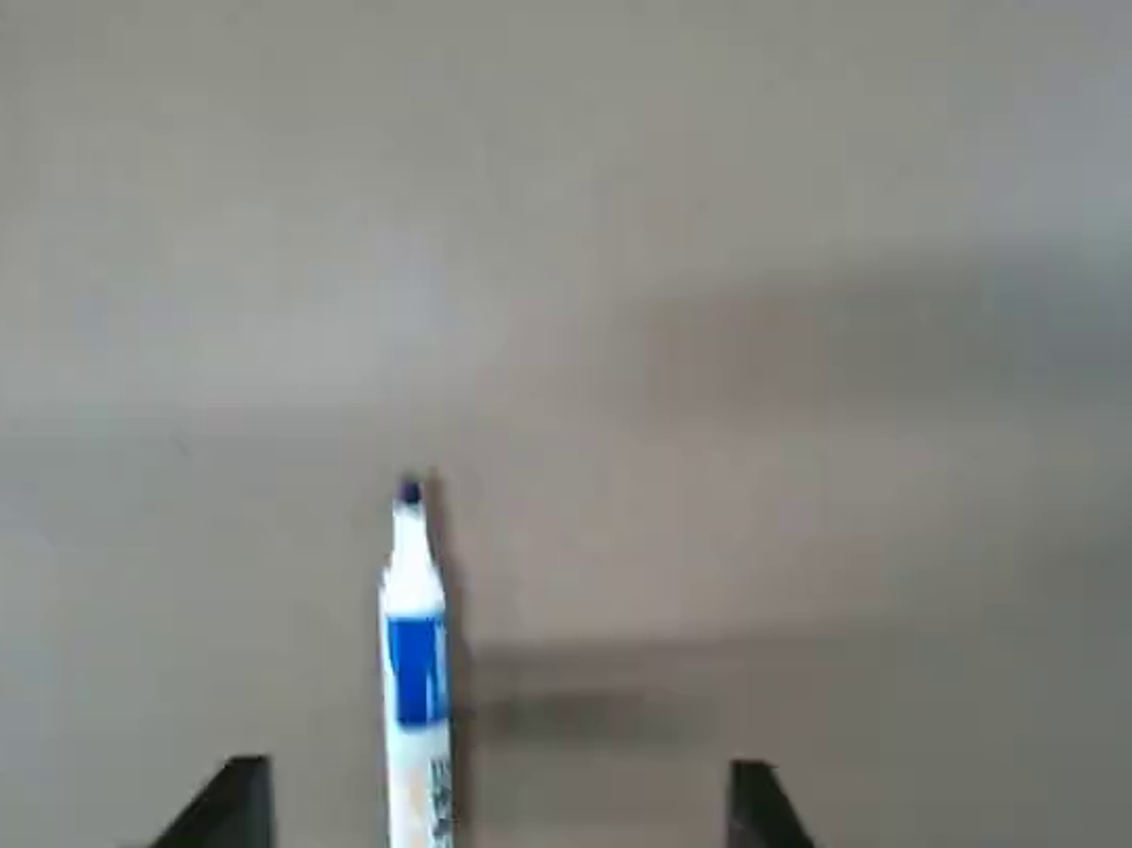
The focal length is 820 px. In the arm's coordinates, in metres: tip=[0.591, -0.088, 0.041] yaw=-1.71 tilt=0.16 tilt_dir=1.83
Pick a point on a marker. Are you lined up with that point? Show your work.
Marker: at (414, 687)
Where the gripper would land: (540, 689)
Offset right in the image ≈ -0.027 m
Offset up in the image ≈ 0.004 m
Image right, in the arm's axes = (cos(yaw), sin(yaw)) = (cos(-1.71), sin(-1.71)) = (-0.139, -0.990)
Image up, in the arm's axes = (-sin(yaw), cos(yaw)) = (0.990, -0.139)
Move = offset right × image right + offset up × image up = -0.027 × (-0.139, -0.990) + 0.004 × (0.990, -0.139) = (0.008, 0.026) m
Goal = tip + move = (0.591, -0.088) + (0.008, 0.026) = (0.599, -0.062) m
Length of the move = √(0.008² + 0.026²) = 0.027 m
Lined up (within 0.02 m)? 0.027 ≥ 0.02, so no
